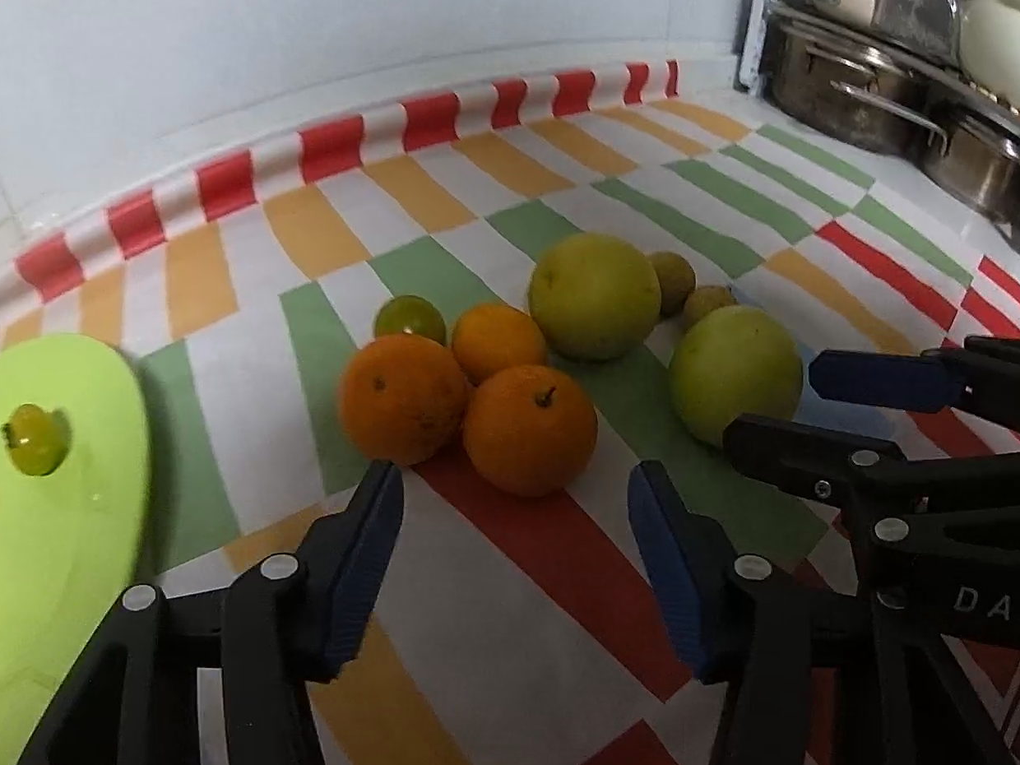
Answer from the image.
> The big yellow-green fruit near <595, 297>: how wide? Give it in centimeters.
4.8 cm.
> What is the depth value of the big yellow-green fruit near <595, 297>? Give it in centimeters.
17.2 cm.
